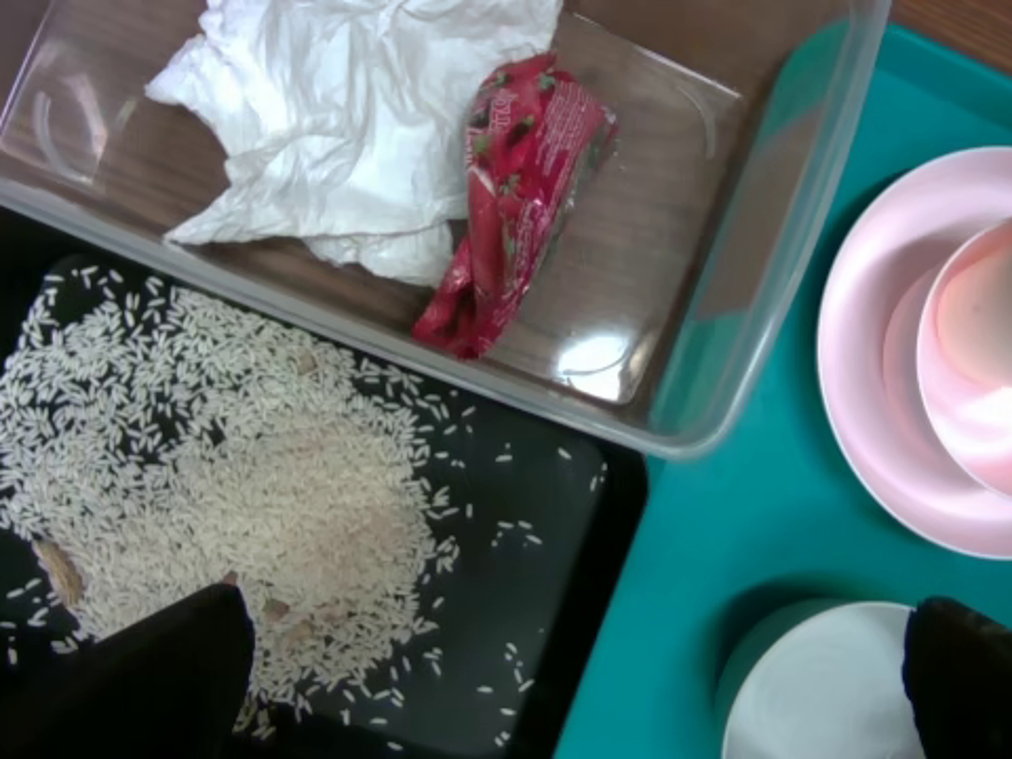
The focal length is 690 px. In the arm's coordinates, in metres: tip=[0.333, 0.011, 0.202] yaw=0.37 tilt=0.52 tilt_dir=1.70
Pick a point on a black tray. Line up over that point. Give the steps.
Black tray: at (526, 597)
Where the gripper would land: (514, 478)
Gap right in the picture ≈ 0.007 m
Gap up in the picture ≈ -0.052 m
Picture right, in the arm's axes = (cos(yaw), sin(yaw)) = (cos(0.37), sin(0.37)) = (0.932, 0.362)
Picture up, in the arm's axes = (-sin(yaw), cos(yaw)) = (-0.362, 0.932)
Move = gap right * picture right + gap up * picture up = 0.007 * (0.932, 0.362) + (-0.052) * (-0.362, 0.932) = (0.025, -0.046) m
Target = tip + move = (0.333, 0.011) + (0.025, -0.046) = (0.358, -0.035) m
Distance to move = sqrt(0.025^2 + (-0.046)^2) = 0.052 m
Lined up before the move (within 0.02 m)? 0.052 >= 0.02, so no
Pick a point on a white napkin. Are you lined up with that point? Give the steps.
White napkin: at (329, 85)
Where the gripper would land: (514, 478)
Gap right in the picture ≈ -0.075 m
Gap up in the picture ≈ 0.153 m
Picture right, in the arm's axes = (cos(yaw), sin(yaw)) = (cos(0.37), sin(0.37)) = (0.932, 0.362)
Picture up, in the arm's axes = (-sin(yaw), cos(yaw)) = (-0.362, 0.932)
Move = gap right * picture right + gap up * picture up = -0.075 * (0.932, 0.362) + 0.153 * (-0.362, 0.932) = (-0.125, 0.115) m
Target = tip + move = (0.333, 0.011) + (-0.125, 0.115) = (0.208, 0.126) m
Distance to move = sqrt((-0.125)^2 + 0.115^2) = 0.170 m
Lined up (within 0.02 m)? 0.170 >= 0.02, so no
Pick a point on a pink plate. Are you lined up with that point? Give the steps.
Pink plate: at (985, 186)
Where the gripper would land: (514, 478)
Gap right in the picture ≈ 0.220 m
Gap up in the picture ≈ 0.140 m
Picture right, in the arm's axes = (cos(yaw), sin(yaw)) = (cos(0.37), sin(0.37)) = (0.932, 0.362)
Picture up, in the arm's axes = (-sin(yaw), cos(yaw)) = (-0.362, 0.932)
Move = gap right * picture right + gap up * picture up = 0.220 * (0.932, 0.362) + 0.140 * (-0.362, 0.932) = (0.154, 0.210) m
Target = tip + move = (0.333, 0.011) + (0.154, 0.210) = (0.487, 0.221) m
Distance to move = sqrt(0.154^2 + 0.210^2) = 0.260 m
Lined up (within 0.02 m)? 0.260 >= 0.02, so no
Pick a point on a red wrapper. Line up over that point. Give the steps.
Red wrapper: at (540, 125)
Where the gripper would land: (514, 478)
Gap right in the picture ≈ 0.005 m
Gap up in the picture ≈ 0.138 m
Picture right, in the arm's axes = (cos(yaw), sin(yaw)) = (cos(0.37), sin(0.37)) = (0.932, 0.362)
Picture up, in the arm's axes = (-sin(yaw), cos(yaw)) = (-0.362, 0.932)
Move = gap right * picture right + gap up * picture up = 0.005 * (0.932, 0.362) + 0.138 * (-0.362, 0.932) = (-0.045, 0.130) m
Target = tip + move = (0.333, 0.011) + (-0.045, 0.130) = (0.288, 0.141) m
Distance to move = sqrt((-0.045)^2 + 0.130^2) = 0.138 m
Lined up before the move (within 0.02 m)? 0.138 >= 0.02, so no
